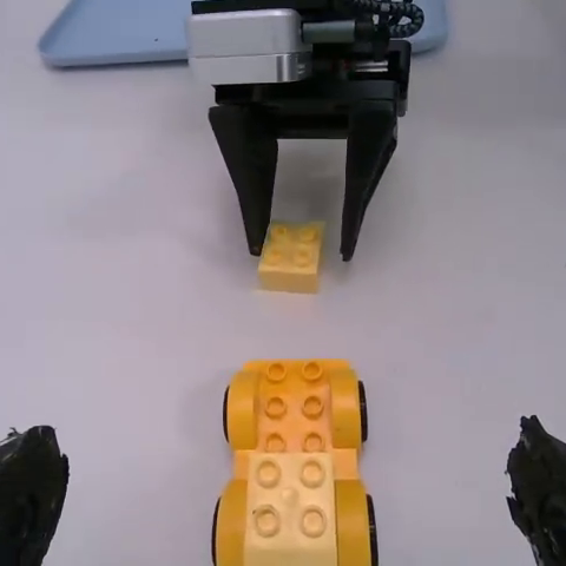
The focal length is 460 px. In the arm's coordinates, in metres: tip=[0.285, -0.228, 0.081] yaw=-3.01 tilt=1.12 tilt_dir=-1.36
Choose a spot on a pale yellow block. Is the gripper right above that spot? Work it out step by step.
Pale yellow block: at (295, 533)
Spot straight below the gripper: (321, 528)
Gap right in the image ≈ -0.009 m
Gap up in the image ≈ -0.001 m
Image right, in the arm's axes = (cos(yaw), sin(yaw)) = (cos(-3.01), sin(-3.01)) = (-0.991, -0.131)
Image up, in the arm's axes = (-sin(yaw), cos(yaw)) = (0.131, -0.991)
Move = gap right · image right + gap up · image up = -0.009 · (-0.991, -0.131) + (-0.001) · (0.131, -0.991) = (0.009, 0.002) m
New position = tip + move = (0.285, -0.228) + (0.009, 0.002) = (0.294, -0.226) m
Distance to move = √(0.009² + 0.002²) = 0.009 m
Lined up (within 0.02 m)? 0.009 < 0.02, so yes
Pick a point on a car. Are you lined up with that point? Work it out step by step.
Car: at (293, 472)
Spot straight below the gripper: (321, 528)
Gap right in the image ≈ -0.010 m
Gap up in the image ≈ 0.019 m
Image right, in the arm's axes = (cos(yaw), sin(yaw)) = (cos(-3.01), sin(-3.01)) = (-0.991, -0.131)
Image up, in the arm's axes = (-sin(yaw), cos(yaw)) = (0.131, -0.991)
Move = gap right · image right + gap up · image up = -0.010 · (-0.991, -0.131) + 0.019 · (0.131, -0.991) = (0.012, -0.018) m
New position = tip + move = (0.285, -0.228) + (0.012, -0.018) = (0.297, -0.246) m
Distance to move = √(0.012² + (-0.018)²) = 0.022 m
Lined up (within 0.02 m)? 0.022 ≥ 0.02, so no
